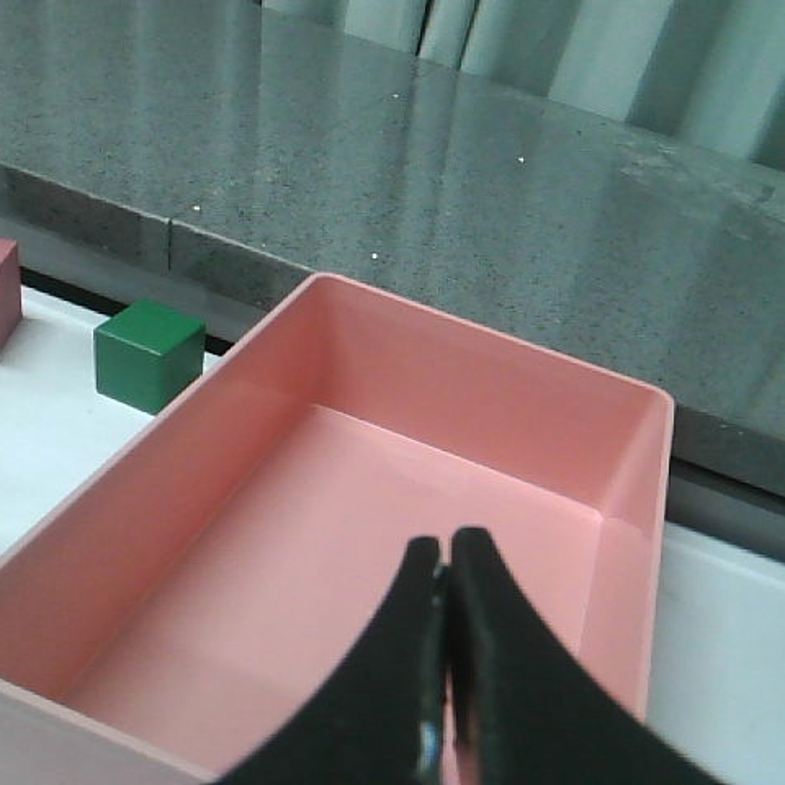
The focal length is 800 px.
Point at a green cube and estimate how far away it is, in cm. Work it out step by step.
Location: (151, 344)
Opposite edges: (127, 402), (165, 306)
Apparent size = √((165 − 127)² + (402 − 306)²) = 103 px
Real size ≈ 6.7 cm
Depth = focal length × real size ÷ apparent size = 800 × 6.7 ÷ 103 = 52.0 cm
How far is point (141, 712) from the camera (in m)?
0.356
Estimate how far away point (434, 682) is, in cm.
7.7
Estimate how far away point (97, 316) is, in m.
0.601
